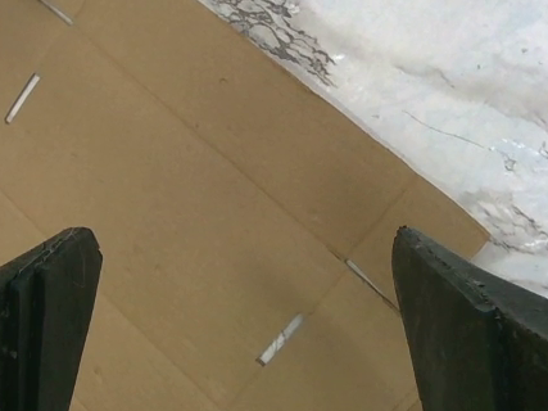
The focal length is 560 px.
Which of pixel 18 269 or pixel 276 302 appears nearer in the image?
pixel 18 269

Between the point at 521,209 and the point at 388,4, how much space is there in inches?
3.96

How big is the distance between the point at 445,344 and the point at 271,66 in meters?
0.167

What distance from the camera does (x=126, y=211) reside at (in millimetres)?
267

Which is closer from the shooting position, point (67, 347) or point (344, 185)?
point (67, 347)

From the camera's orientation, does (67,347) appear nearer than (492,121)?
Yes

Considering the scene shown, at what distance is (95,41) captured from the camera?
0.873 ft

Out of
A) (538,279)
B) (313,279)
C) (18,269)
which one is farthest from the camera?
(313,279)

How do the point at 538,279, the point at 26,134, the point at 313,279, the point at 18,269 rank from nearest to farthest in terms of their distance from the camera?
1. the point at 18,269
2. the point at 538,279
3. the point at 313,279
4. the point at 26,134

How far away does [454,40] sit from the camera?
22.6 cm

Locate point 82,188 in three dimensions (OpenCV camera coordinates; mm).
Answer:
(-94, -9, 273)

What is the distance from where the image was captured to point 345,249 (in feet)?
0.795

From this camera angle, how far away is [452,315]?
0.103 m

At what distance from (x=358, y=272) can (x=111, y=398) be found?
137mm

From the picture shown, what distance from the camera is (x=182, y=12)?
0.254 m

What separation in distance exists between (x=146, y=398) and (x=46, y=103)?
153mm

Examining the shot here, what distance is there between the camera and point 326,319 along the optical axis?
0.246m

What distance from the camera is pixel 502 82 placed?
0.223 m

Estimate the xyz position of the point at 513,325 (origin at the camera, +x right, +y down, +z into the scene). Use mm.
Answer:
(35, 17, 82)

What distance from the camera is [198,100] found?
255mm

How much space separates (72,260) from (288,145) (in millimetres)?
134

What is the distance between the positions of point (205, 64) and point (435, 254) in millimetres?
166

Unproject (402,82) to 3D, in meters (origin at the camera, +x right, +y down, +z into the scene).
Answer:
(0.054, -0.052, 0.232)
